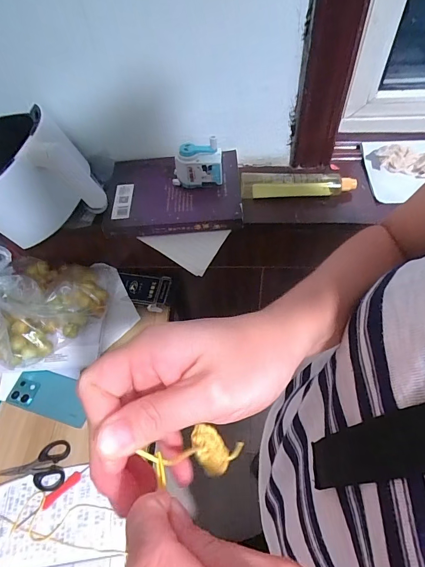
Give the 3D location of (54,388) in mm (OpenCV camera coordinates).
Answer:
(-299, 198, 643)

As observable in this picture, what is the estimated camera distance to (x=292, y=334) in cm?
19.7

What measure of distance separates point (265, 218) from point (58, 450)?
21.02 inches

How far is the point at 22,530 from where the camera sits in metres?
0.515

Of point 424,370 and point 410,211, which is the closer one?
point 424,370

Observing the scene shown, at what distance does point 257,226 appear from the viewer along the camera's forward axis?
1.949 ft

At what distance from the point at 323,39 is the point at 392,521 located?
0.575 meters

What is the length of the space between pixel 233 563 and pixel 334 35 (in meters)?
0.629

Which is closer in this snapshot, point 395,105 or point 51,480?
point 51,480

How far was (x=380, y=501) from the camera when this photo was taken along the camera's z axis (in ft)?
0.615

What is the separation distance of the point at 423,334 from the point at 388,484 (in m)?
0.084

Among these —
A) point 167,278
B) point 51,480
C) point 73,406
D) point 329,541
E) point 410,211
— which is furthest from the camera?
point 167,278

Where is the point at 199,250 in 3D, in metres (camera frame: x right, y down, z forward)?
(-0.023, -0.057, 0.586)

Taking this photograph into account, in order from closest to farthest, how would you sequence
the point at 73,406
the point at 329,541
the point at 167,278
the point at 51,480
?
the point at 329,541
the point at 51,480
the point at 73,406
the point at 167,278

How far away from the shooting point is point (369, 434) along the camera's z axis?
202 millimetres

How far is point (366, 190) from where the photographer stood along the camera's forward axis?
0.619 m

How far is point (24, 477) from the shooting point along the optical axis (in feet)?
1.833

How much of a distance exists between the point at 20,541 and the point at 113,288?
437mm

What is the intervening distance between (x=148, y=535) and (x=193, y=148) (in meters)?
0.537

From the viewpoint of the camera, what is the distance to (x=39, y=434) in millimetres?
619

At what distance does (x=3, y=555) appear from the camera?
0.498 m

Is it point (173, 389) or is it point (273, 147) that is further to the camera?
point (273, 147)

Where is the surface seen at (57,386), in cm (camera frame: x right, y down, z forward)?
(-29.4, 19.5, 64.4)
